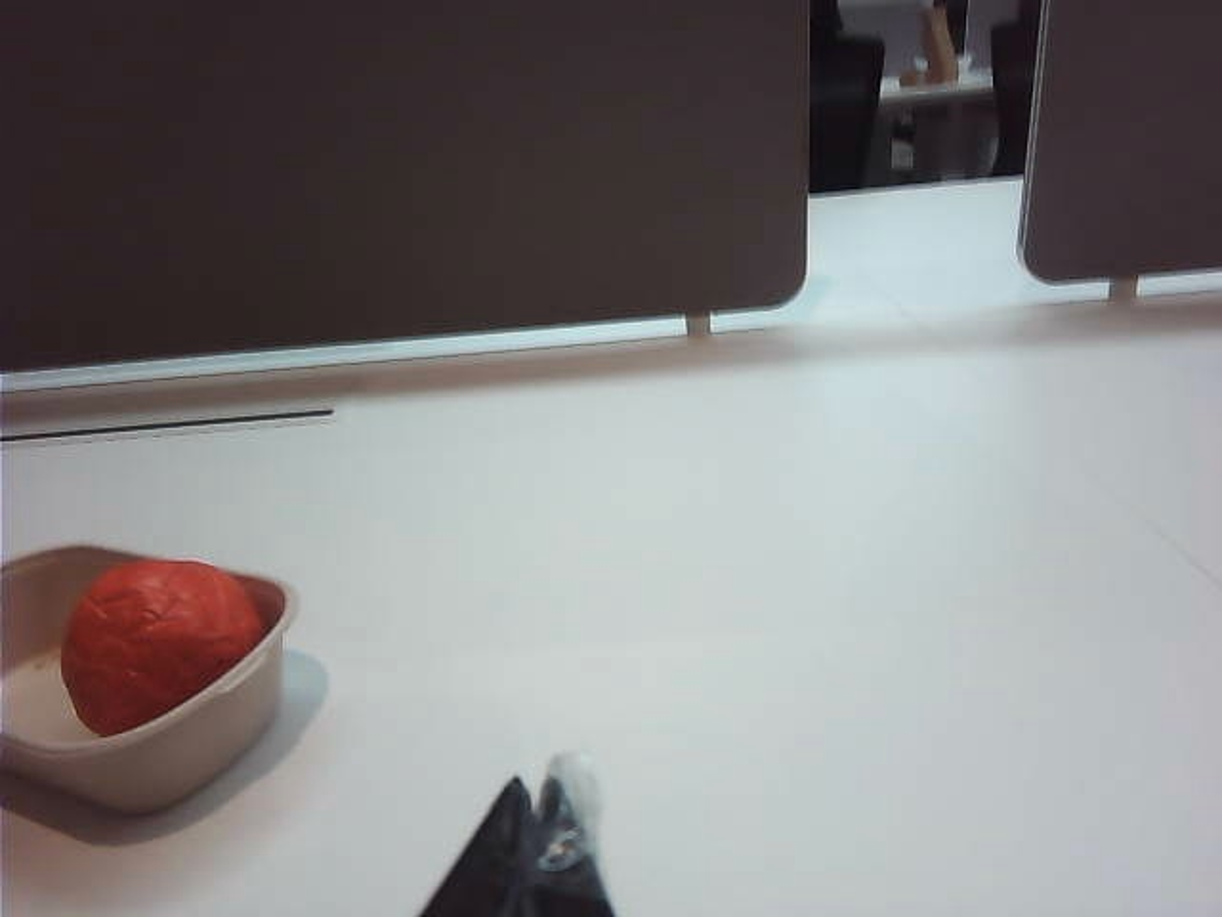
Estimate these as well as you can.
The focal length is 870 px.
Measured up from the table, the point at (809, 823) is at 0.0 cm.
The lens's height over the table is 25.2 cm.
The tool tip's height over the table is 17.9 cm.
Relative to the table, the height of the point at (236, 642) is 4.9 cm.
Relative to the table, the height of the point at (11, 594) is 3.6 cm.
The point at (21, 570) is 4.4 cm above the table.
